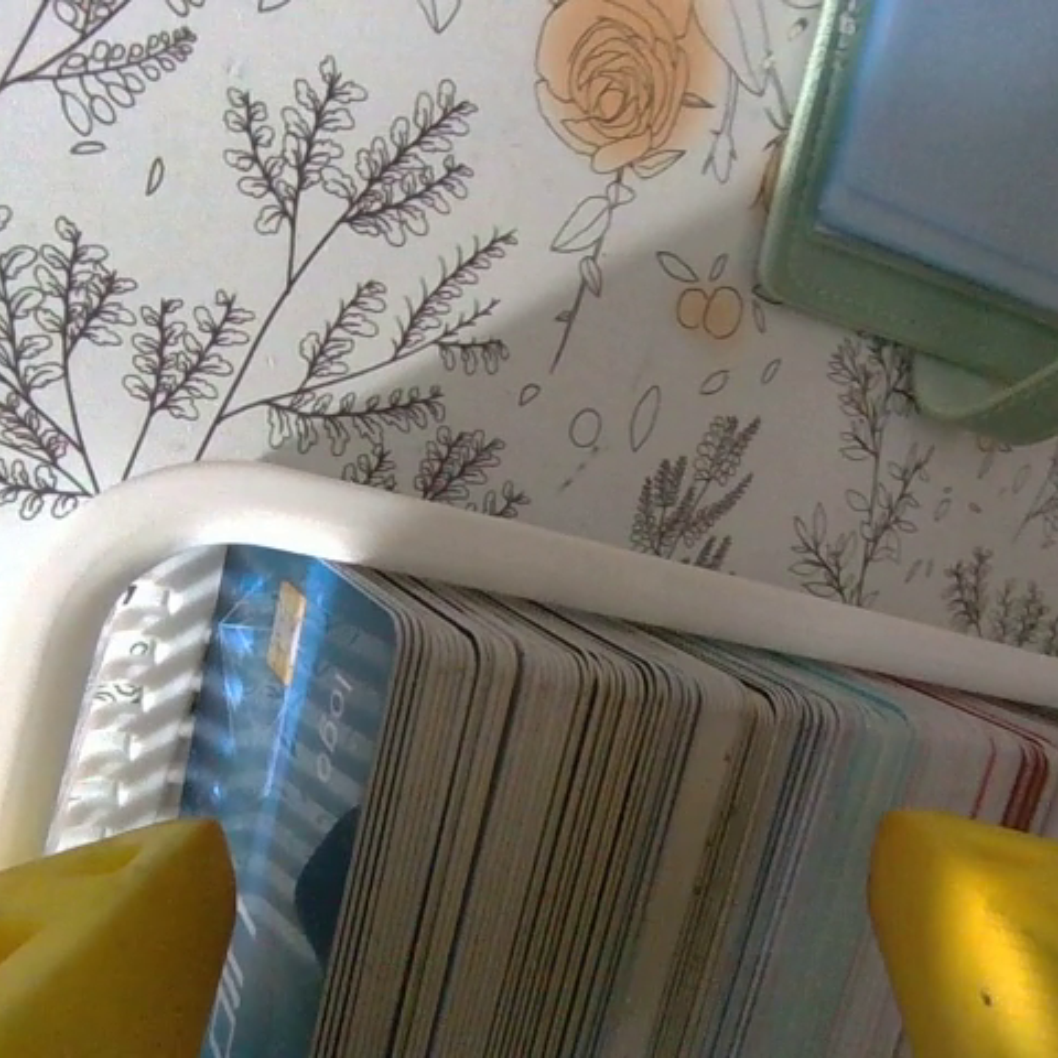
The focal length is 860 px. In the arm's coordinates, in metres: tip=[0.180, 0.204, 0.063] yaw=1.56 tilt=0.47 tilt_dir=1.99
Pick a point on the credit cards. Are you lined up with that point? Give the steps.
Credit cards: at (713, 816)
Spot straight below the gripper: (552, 856)
Gap right in the image ≈ 0.018 m
Gap up in the image ≈ 0.001 m
Image right, in the arm's axes = (cos(yaw), sin(yaw)) = (cos(1.56), sin(1.56)) = (0.011, 1.000)
Image up, in the arm's axes = (-sin(yaw), cos(yaw)) = (-1.000, 0.011)
Move = gap right × image right + gap up × image up = 0.018 × (0.011, 1.000) + 0.001 × (-1.000, 0.011) = (-0.001, 0.018) m
New position = tip + move = (0.180, 0.204) + (-0.001, 0.018) = (0.179, 0.222) m
Length of the move = √((-0.001)² + 0.018²) = 0.018 m
Lined up (within 0.02 m)? 0.018 < 0.02, so yes
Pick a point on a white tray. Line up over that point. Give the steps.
White tray: at (492, 541)
Spot straight below the gripper: (552, 856)
Gap right in the image ≈ -0.001 m
Gap up in the image ≈ 0.032 m
Image right, in the arm's axes = (cos(yaw), sin(yaw)) = (cos(1.56), sin(1.56)) = (0.011, 1.000)
Image up, in the arm's axes = (-sin(yaw), cos(yaw)) = (-1.000, 0.011)
Move = gap right × image right + gap up × image up = -0.001 × (0.011, 1.000) + 0.032 × (-1.000, 0.011) = (-0.032, -0.001) m
New position = tip + move = (0.180, 0.204) + (-0.032, -0.001) = (0.148, 0.203) m
Length of the move = √((-0.032)² + (-0.001)²) = 0.032 m
Already lined up (within 0.02 m)? 0.032 ≥ 0.02, so no
